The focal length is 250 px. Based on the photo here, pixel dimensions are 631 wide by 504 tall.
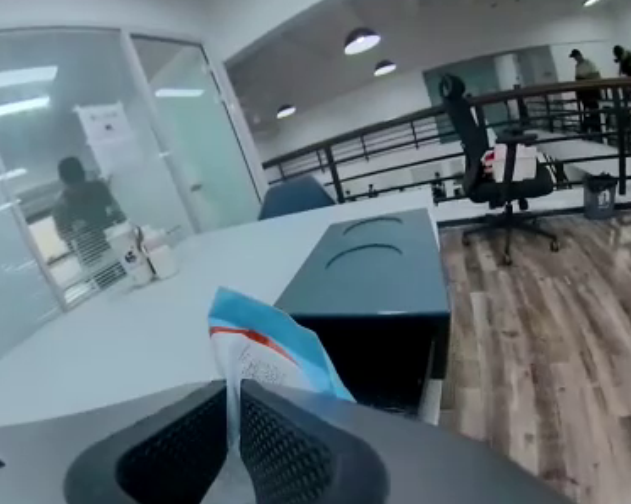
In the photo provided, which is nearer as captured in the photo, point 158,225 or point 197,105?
point 158,225

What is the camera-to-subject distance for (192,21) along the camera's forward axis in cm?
154.3

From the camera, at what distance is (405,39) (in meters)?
3.778

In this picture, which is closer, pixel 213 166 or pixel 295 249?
pixel 295 249

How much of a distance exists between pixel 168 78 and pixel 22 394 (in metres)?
2.032

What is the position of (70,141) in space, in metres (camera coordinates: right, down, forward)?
(-1.178, -0.579, 0.821)

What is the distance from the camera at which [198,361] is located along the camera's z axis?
279 mm

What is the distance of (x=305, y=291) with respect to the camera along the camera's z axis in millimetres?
236

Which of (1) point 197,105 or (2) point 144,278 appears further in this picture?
(1) point 197,105

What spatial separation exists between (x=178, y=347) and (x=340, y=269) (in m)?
0.252

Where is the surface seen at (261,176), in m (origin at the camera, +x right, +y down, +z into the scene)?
(-0.491, -0.721, 2.336)

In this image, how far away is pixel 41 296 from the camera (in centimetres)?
68.9

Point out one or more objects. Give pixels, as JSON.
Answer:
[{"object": "blue-and-white packet", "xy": [263, 344]}]

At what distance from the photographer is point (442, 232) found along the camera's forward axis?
2010 mm

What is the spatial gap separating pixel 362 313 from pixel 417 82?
5348 millimetres

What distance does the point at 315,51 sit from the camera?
11.988 ft

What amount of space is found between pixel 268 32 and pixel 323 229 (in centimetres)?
206.2

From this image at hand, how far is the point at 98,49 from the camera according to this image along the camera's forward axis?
90.3 centimetres
